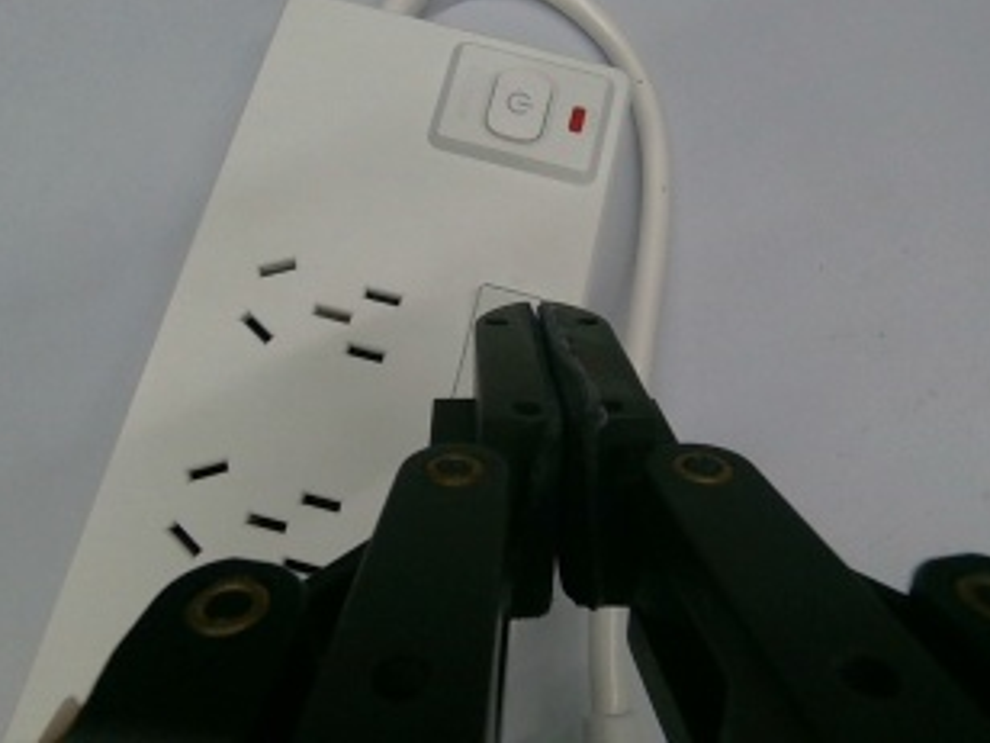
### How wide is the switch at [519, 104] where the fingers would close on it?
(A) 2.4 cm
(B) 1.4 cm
(B) 1.4 cm

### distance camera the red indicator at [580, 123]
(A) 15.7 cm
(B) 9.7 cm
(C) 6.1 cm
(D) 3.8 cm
(A) 15.7 cm

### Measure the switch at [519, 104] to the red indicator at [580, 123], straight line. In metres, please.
0.014 m.

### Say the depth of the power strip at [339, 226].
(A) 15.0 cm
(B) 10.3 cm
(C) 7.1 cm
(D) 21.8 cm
(A) 15.0 cm

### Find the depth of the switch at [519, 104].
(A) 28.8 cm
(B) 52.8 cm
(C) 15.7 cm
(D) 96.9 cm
(C) 15.7 cm

